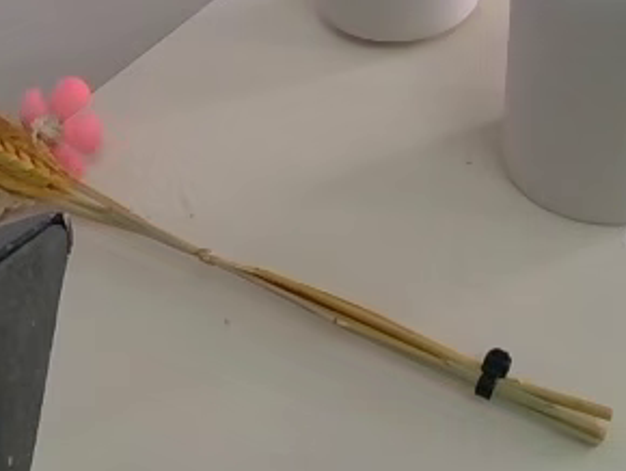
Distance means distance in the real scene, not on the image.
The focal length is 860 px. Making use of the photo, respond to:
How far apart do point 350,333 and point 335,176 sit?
3.28 inches

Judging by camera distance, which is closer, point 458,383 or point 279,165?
point 458,383

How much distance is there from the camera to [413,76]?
0.401m

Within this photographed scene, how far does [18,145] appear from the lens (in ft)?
1.181

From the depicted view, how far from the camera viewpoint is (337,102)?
39.5 cm

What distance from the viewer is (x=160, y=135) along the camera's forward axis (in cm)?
39.4

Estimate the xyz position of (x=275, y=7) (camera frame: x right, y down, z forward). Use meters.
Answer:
(-0.021, -0.124, 0.453)

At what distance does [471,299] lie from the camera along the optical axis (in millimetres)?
310

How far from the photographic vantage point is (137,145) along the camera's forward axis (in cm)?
39.0

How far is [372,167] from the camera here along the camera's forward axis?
0.362 metres

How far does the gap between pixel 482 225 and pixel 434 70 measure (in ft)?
0.331

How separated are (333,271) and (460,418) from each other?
0.076 metres

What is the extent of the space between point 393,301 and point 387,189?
2.34 inches

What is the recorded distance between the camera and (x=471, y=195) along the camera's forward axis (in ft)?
1.131

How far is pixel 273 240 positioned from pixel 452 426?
0.344ft

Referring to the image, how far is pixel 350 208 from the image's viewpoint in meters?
0.348

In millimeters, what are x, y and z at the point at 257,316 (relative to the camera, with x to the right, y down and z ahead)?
(-21, 29, 315)

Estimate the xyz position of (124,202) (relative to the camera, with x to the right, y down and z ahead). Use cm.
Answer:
(-8.2, -1.5, 36.4)

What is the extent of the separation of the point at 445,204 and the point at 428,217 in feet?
0.034
